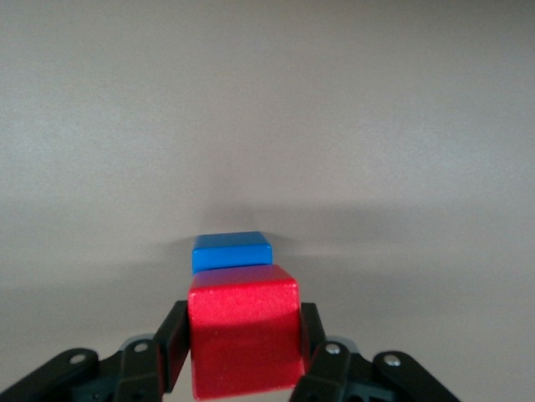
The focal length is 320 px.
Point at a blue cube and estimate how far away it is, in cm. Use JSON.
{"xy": [232, 250], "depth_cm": 19.5}
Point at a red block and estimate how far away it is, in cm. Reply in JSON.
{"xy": [243, 339], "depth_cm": 14.2}
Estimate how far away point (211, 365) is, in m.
0.140
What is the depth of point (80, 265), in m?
0.233
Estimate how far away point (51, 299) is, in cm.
23.2
